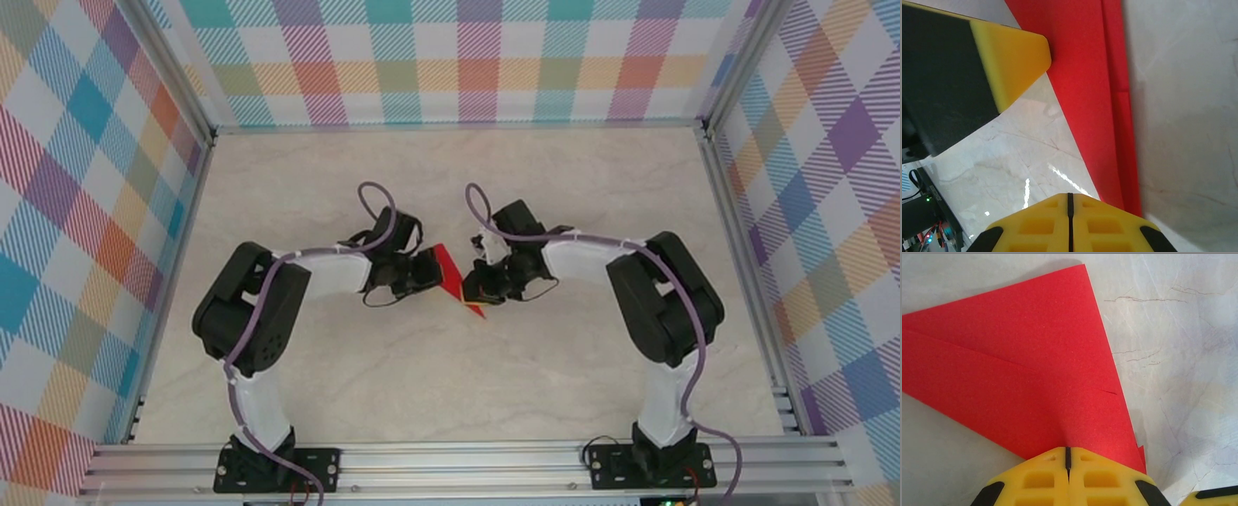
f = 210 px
how far in front of the tool tip is the paper at column 1085, row 79, along the approach
Measure in inches. A rough figure will do. Answer in JSON. -> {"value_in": 1}
How far must the end effector travel sideways and vertically to aim directly at the paper at column 1085, row 79 (inches)? A rough figure will do. Answer in JSON. Count left and up as positive. -> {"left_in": 0, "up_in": 2}
